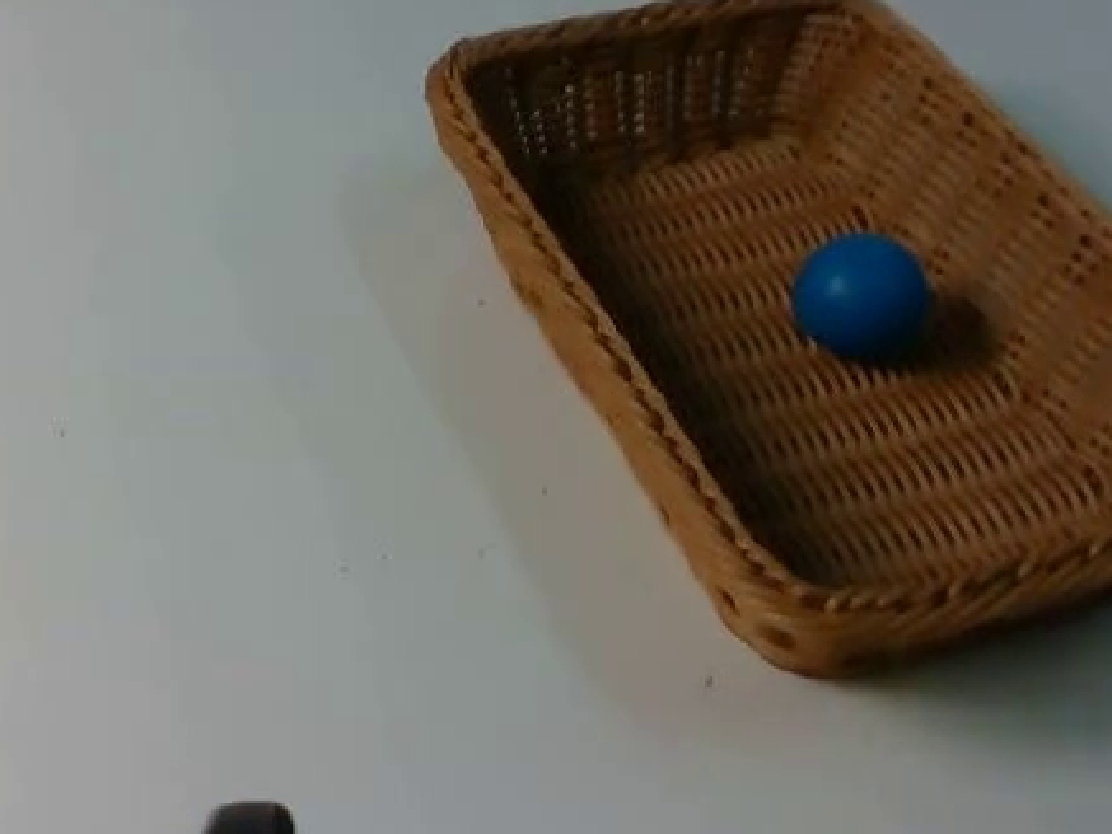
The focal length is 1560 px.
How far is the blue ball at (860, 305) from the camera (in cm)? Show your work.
Real size ≈ 4.4 cm
Edges: (860, 235), (860, 359)
Size in pixels = 359 − 235 = 124 px
Distance from the camera = focal length × real size ÷ size in pixels = 1560 × 4.4 ÷ 124 = 55.4 cm
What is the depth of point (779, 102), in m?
0.649
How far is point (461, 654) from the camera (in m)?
0.487
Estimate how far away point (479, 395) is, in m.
0.567
